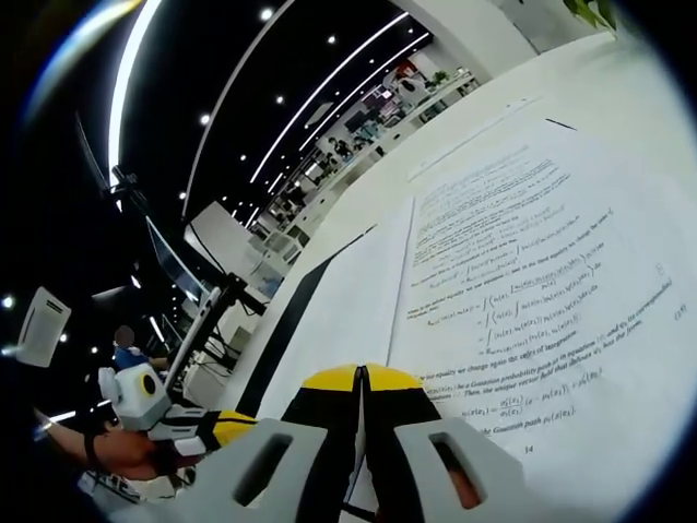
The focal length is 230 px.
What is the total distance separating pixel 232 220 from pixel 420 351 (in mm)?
5120

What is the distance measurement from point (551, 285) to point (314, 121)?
6350 mm

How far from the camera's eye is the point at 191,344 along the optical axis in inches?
14.86

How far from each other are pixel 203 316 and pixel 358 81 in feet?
22.03

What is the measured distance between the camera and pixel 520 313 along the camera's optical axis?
0.245 feet

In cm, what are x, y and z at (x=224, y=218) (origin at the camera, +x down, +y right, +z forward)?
(-92.0, -265.1, 437.8)

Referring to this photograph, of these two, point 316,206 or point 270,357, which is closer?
point 270,357

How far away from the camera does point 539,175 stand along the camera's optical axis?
0.11 meters

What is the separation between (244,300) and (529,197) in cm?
66.1

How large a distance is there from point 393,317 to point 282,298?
0.40 meters

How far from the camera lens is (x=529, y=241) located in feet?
0.30

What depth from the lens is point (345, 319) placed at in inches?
7.90

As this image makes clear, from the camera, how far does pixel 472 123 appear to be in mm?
337

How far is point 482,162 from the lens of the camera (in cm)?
19.1

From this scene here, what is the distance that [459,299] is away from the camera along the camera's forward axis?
0.11 meters

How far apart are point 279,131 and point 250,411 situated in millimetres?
5529

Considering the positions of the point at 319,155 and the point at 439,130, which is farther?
the point at 319,155

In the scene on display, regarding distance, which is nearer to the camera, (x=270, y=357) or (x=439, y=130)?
(x=270, y=357)

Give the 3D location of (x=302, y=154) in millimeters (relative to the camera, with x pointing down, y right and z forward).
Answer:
(-2712, -1190, 5335)

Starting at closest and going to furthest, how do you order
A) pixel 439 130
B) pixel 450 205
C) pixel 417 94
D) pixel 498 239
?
1. pixel 498 239
2. pixel 450 205
3. pixel 439 130
4. pixel 417 94

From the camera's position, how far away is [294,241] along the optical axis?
3.18m

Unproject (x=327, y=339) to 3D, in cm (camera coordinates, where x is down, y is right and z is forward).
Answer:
(7.1, -2.0, 20.2)

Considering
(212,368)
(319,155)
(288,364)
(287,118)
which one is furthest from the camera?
(319,155)
